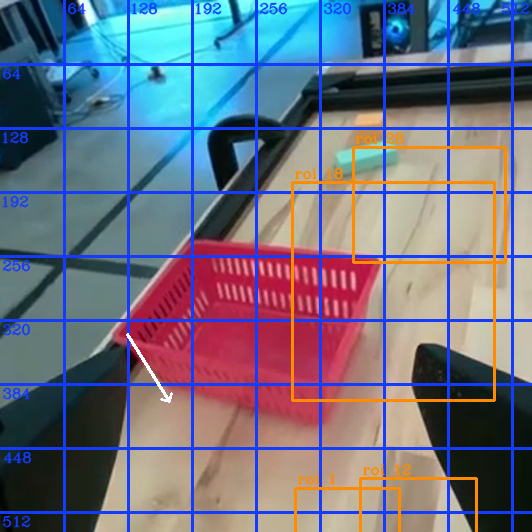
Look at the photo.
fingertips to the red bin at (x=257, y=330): 29 cm
